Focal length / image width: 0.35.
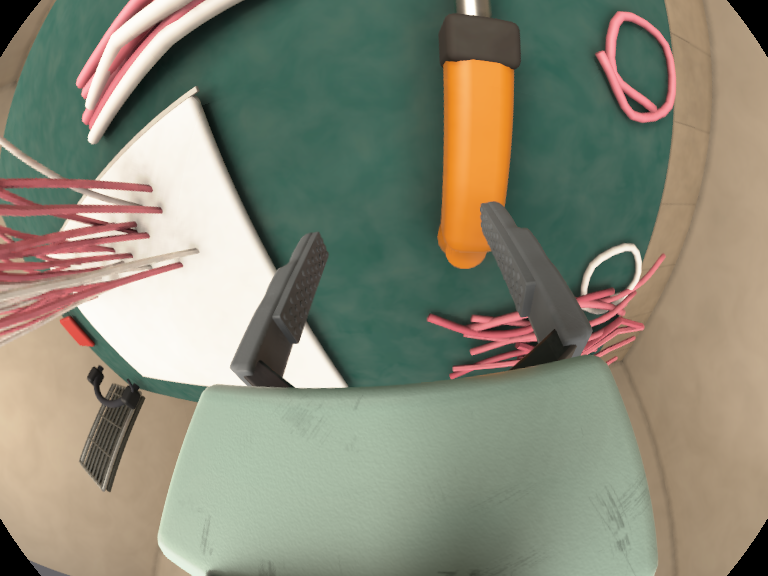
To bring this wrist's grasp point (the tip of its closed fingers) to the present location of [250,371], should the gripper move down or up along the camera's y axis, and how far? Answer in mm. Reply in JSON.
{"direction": "down", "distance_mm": 55}

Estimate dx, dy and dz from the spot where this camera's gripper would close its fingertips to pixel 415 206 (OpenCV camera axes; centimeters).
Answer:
(2.0, -4.4, 10.3)

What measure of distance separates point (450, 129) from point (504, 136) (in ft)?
0.115

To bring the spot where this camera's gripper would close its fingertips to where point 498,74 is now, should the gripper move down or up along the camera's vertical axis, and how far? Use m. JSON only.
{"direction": "up", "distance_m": 0.099}

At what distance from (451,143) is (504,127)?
37 mm

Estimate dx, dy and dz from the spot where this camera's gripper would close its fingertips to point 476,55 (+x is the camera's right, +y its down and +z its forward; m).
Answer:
(0.046, -0.107, -0.022)

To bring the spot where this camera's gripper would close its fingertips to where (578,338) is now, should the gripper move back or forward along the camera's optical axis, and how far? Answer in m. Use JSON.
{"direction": "back", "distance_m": 0.077}

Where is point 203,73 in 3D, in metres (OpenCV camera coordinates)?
(-0.159, -0.189, 0.146)

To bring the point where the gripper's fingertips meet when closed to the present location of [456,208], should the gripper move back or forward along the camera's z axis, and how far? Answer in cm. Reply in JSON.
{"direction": "forward", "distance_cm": 4.2}

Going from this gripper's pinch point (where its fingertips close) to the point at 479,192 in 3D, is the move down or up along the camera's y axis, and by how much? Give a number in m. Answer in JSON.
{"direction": "up", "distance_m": 0.034}

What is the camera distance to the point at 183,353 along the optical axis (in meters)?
0.409

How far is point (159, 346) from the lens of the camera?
1.341ft

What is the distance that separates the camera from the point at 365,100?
17.4 centimetres

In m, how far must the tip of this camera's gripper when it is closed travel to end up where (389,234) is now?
0.125

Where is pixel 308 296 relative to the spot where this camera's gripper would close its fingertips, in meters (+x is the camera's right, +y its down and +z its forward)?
(-0.041, 0.033, -0.018)

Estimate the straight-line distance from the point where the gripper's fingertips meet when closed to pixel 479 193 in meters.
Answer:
0.072

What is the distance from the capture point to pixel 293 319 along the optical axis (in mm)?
98

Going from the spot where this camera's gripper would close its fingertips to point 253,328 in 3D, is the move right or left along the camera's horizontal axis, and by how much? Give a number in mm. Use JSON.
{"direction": "left", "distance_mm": 54}

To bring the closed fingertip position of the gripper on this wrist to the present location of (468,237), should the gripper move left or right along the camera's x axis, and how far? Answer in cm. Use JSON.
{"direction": "right", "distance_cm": 5.2}

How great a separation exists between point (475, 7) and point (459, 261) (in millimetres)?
199
